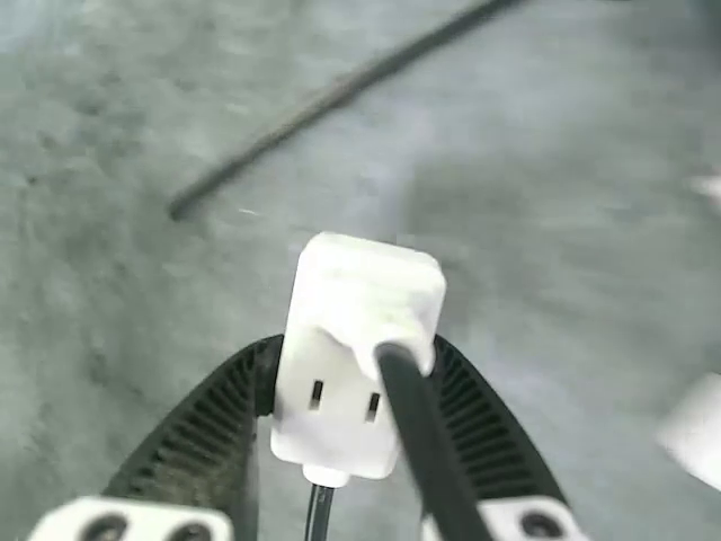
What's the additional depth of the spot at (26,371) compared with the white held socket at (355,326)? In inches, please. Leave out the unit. 2.6
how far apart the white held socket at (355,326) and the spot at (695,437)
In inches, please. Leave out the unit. 4.8
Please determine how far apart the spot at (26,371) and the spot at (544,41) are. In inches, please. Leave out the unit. 7.6
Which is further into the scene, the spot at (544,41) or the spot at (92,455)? spot at (92,455)
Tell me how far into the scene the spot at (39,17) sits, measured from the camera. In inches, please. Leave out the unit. 5.8
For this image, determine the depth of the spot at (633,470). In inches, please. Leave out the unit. 6.6
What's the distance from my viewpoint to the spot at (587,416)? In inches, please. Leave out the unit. 6.5
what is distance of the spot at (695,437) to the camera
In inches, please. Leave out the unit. 6.1
